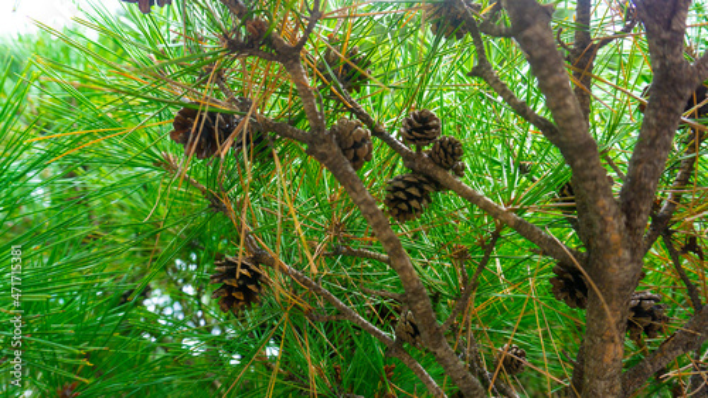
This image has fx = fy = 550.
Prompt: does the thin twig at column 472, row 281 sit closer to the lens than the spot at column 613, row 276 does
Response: no

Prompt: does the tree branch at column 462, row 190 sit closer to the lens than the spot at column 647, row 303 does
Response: yes

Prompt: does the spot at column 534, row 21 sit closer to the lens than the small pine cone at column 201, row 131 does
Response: yes

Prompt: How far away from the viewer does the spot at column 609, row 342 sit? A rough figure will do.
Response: about 0.43 m

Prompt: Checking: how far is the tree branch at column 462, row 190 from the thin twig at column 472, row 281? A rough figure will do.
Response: about 0.09 m

